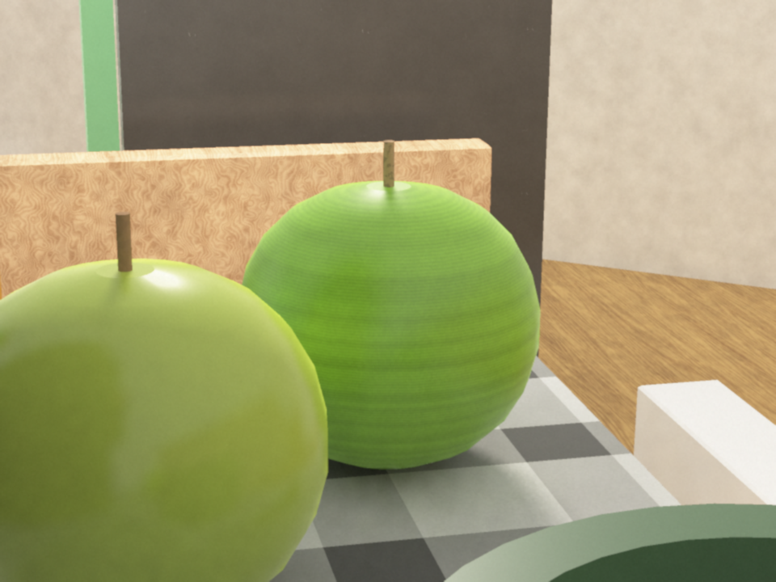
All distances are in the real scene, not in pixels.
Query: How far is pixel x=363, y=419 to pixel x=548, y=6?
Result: Measured in 3D, the distance from pixel x=363, y=419 to pixel x=548, y=6 is 148.2 centimeters.
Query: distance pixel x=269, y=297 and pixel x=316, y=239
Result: The direct distance between pixel x=269, y=297 and pixel x=316, y=239 works out to 1.6 centimeters.
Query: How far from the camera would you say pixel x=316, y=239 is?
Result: Judging by eye, pixel x=316, y=239 is 30.7 centimeters from the camera.
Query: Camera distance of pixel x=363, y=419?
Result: Looking through the camera, pixel x=363, y=419 is about 30.4 centimeters away.
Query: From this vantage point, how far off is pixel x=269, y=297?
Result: The camera's distance to pixel x=269, y=297 comes out to 30.8 centimeters.
